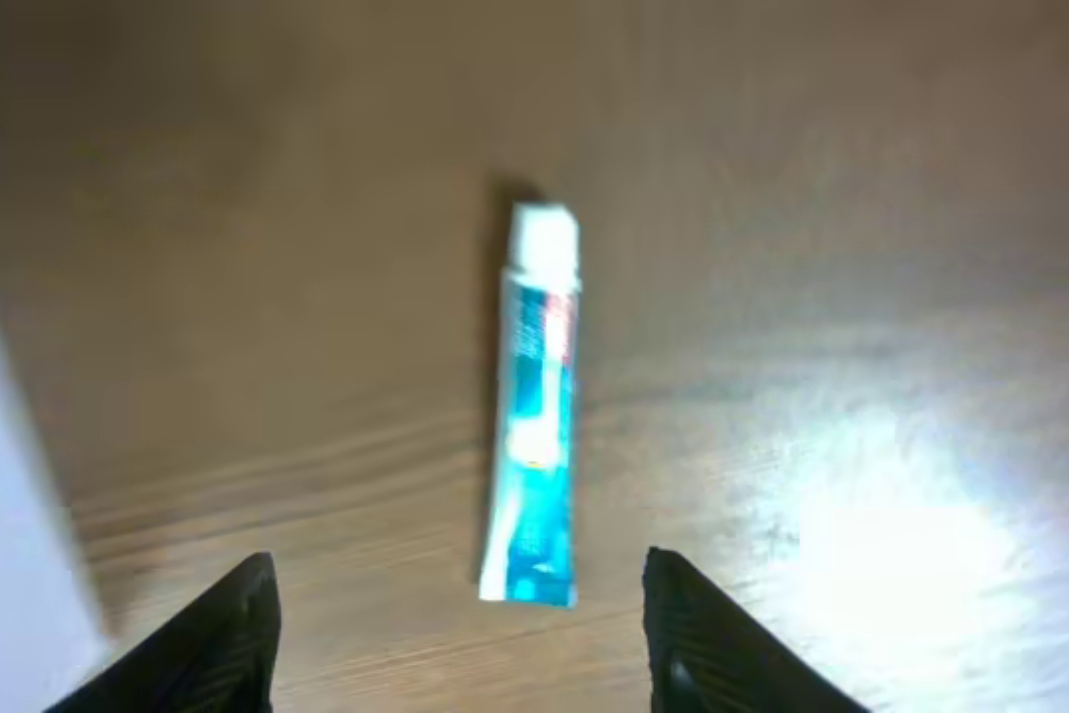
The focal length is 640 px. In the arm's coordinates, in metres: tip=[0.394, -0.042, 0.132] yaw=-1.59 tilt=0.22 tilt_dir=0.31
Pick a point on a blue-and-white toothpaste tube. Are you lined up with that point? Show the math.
Blue-and-white toothpaste tube: pixel (539, 405)
Spot straight below the gripper: (475, 371)
Error right in the image ≈ 0.021 m
Error up in the image ≈ -0.006 m
Image right, in the arm's axes = (cos(yaw), sin(yaw)) = (cos(-1.59), sin(-1.59)) = (-0.019, -1.000)
Image up, in the arm's axes = (-sin(yaw), cos(yaw)) = (1.000, -0.019)
Move = error right · image right + error up · image up = 0.021 · (-0.019, -1.000) + (-0.006) · (1.000, -0.019) = (-0.006, -0.021) m
New position = tip + move = (0.394, -0.042) + (-0.006, -0.021) = (0.388, -0.063) m
Length of the move = √((-0.006)² + (-0.021)²) = 0.022 m
Lined up (within 0.02 m)? 0.022 ≥ 0.02, so no
